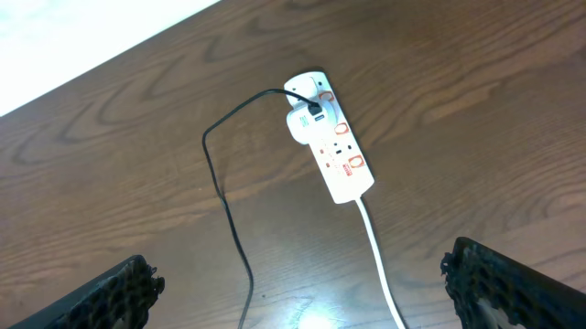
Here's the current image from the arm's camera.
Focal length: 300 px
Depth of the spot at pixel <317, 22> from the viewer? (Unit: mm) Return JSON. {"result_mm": 497}
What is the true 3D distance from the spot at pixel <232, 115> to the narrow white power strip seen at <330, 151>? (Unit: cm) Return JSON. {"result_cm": 18.3}
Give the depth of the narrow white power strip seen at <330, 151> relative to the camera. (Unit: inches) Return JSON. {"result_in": 17.4}
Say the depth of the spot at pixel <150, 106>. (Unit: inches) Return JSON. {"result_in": 21.4}
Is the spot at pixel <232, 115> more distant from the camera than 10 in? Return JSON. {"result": true}
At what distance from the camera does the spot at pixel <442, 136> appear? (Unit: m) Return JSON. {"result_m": 0.437}
